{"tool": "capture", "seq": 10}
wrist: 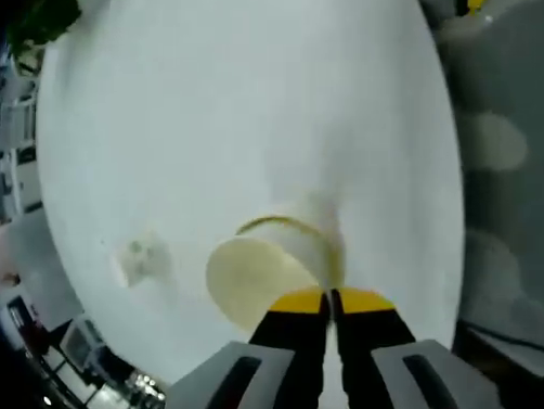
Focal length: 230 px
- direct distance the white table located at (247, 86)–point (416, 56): 168 mm.
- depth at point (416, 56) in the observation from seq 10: 149 mm.
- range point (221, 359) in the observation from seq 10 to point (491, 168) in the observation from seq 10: 275 mm.
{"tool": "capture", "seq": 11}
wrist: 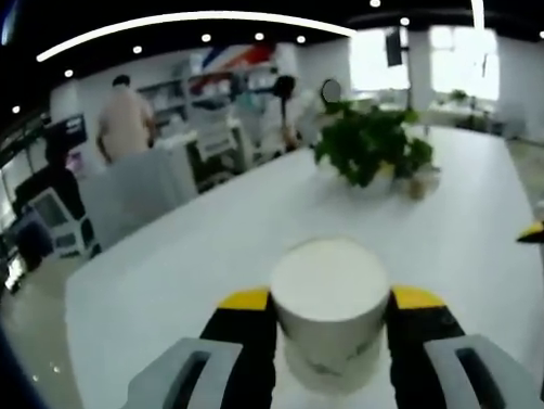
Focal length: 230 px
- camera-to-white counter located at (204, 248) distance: 638 mm.
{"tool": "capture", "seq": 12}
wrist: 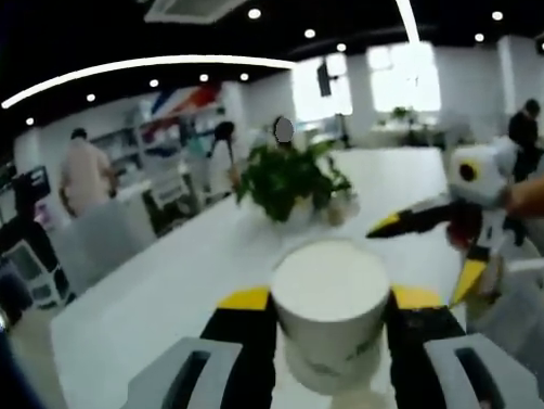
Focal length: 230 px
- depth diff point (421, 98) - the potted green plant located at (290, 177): 3244 mm.
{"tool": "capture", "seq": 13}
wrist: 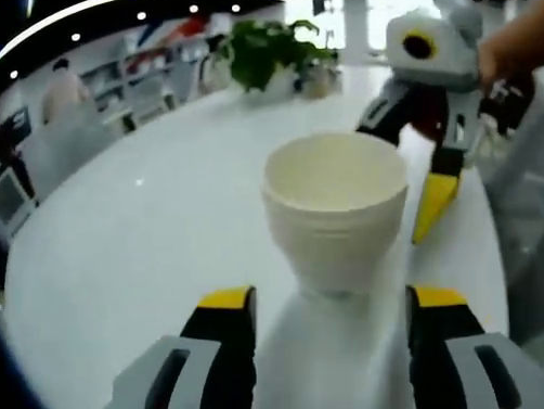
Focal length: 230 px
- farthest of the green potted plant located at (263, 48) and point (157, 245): The green potted plant located at (263, 48).
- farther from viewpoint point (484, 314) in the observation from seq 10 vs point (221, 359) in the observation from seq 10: Point (484, 314) in the observation from seq 10.
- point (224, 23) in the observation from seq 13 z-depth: 4839 mm.
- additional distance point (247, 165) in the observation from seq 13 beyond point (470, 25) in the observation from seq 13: 297 mm.
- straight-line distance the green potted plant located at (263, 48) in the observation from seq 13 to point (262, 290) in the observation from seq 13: 622 mm.
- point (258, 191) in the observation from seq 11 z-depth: 901 mm.
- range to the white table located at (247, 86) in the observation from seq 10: 209 mm.
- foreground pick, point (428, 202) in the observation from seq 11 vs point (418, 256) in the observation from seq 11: Point (418, 256) in the observation from seq 11.
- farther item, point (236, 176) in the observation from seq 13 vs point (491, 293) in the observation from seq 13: Point (236, 176) in the observation from seq 13.
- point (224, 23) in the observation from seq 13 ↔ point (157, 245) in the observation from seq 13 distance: 6855 mm.
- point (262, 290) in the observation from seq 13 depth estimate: 188 mm.
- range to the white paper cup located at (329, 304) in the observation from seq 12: 78 mm.
